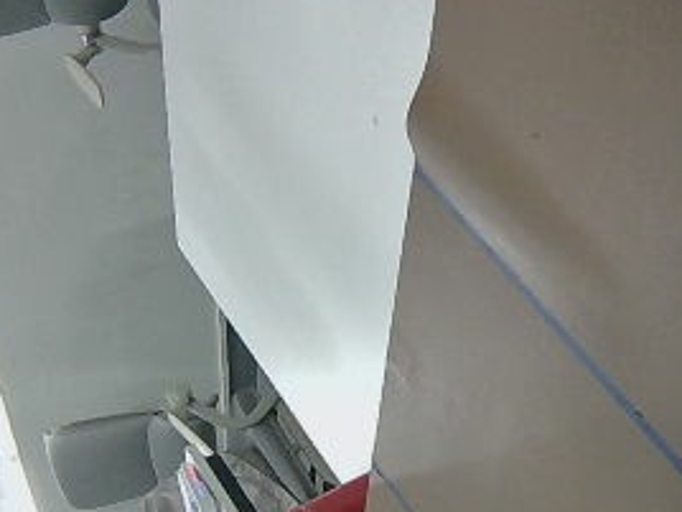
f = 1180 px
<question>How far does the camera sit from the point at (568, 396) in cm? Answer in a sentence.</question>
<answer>The distance between the lens and the point at (568, 396) is 79.0 cm.</answer>
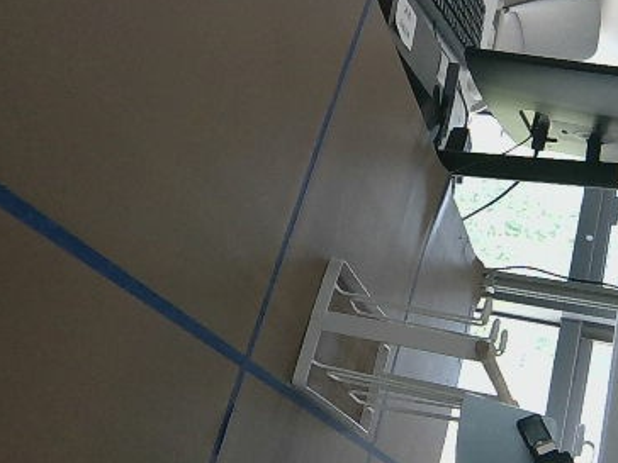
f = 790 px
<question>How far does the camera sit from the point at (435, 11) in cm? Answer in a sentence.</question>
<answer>The distance between the lens and the point at (435, 11) is 126.1 cm.</answer>
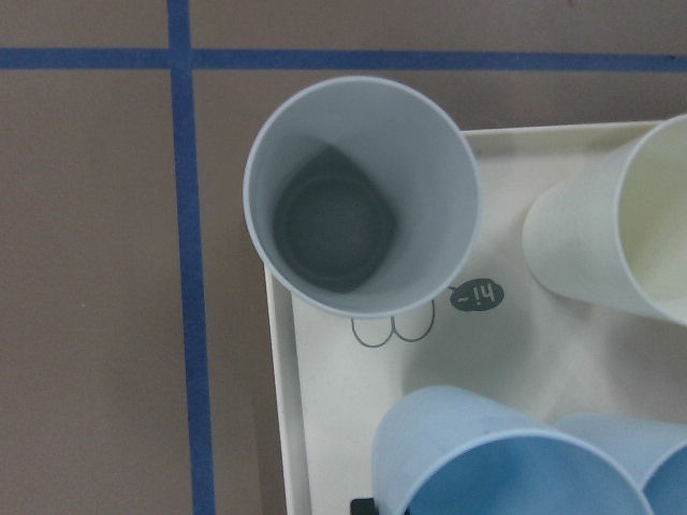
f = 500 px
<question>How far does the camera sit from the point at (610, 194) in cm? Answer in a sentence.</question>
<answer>The distance between the lens and the point at (610, 194) is 17.2 cm.</answer>
